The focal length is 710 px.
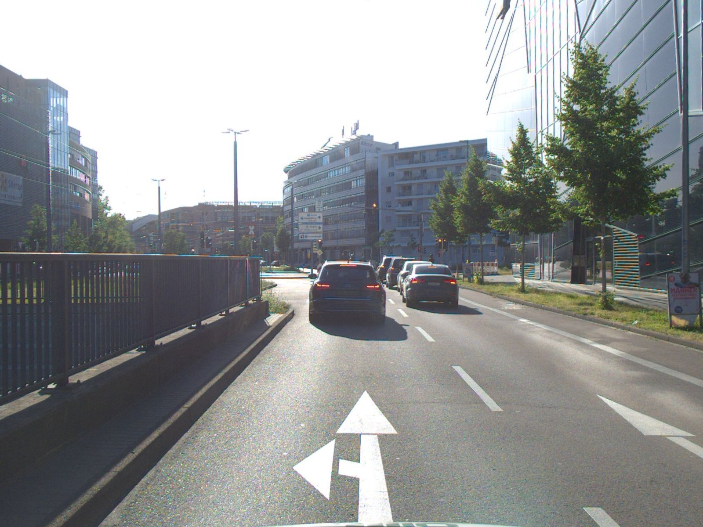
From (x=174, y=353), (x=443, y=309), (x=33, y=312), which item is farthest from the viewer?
(x=443, y=309)

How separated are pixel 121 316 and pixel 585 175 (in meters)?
16.1

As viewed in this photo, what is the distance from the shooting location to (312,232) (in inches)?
2280

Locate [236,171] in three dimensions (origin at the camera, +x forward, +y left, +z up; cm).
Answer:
(6310, 1023, 784)

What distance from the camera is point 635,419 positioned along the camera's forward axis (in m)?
7.13

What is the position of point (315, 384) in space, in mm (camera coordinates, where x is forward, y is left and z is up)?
(8757, 441, -1420)

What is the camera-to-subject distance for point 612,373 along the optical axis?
9.97m

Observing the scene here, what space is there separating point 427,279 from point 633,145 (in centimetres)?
750

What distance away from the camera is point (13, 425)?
14.7 feet

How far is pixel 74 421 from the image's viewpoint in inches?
205

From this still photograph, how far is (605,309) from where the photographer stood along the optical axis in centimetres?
2049

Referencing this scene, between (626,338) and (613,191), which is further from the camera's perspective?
(613,191)

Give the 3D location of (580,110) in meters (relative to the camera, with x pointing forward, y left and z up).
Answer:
(20.48, -6.66, 4.25)

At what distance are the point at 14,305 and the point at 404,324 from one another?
12.7 meters

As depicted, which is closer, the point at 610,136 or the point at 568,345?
the point at 568,345

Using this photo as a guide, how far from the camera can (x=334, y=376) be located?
940 cm

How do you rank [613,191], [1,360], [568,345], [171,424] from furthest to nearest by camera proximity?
[613,191] → [568,345] → [171,424] → [1,360]

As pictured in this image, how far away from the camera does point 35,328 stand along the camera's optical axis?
505cm

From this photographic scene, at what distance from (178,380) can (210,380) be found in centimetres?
37

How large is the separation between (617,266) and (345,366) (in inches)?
965

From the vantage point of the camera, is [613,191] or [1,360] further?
[613,191]

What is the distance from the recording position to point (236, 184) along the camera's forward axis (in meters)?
63.1

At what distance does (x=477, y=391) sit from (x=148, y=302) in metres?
3.93
